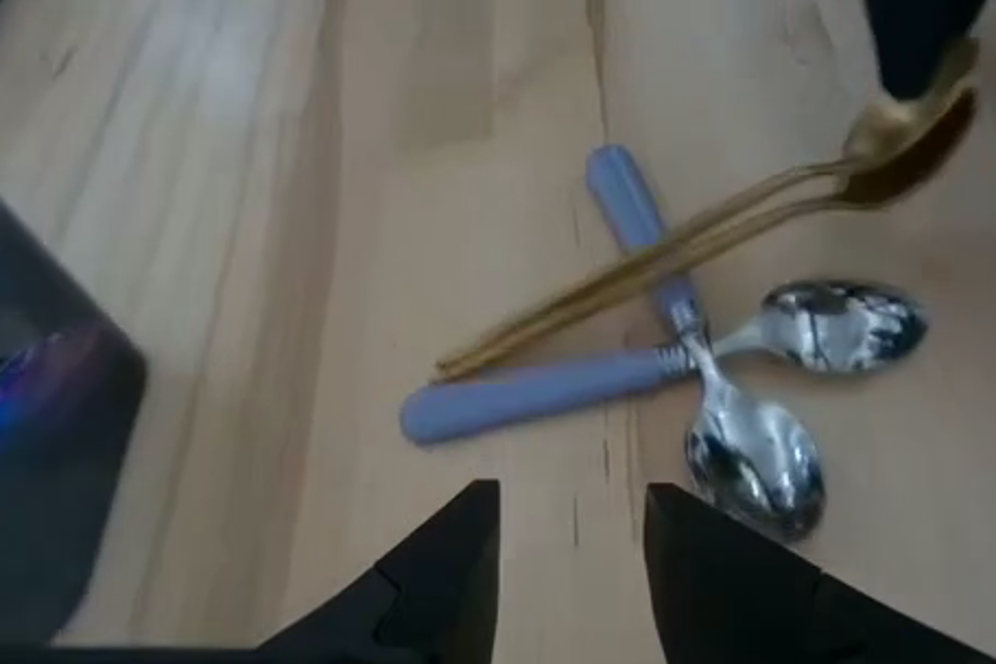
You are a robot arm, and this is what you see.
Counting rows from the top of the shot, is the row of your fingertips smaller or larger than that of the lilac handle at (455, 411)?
The row number is larger for the fingertips.

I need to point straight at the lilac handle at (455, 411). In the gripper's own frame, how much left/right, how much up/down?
Move the gripper 3.1 centimeters to the left and 2.6 centimeters down.

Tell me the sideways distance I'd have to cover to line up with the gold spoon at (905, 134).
It comes to 10.1 centimeters to the right.

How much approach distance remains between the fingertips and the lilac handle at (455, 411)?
It's 11.5 centimeters.

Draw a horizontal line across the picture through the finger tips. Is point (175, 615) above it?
No.

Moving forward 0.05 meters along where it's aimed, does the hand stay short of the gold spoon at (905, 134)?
Yes.

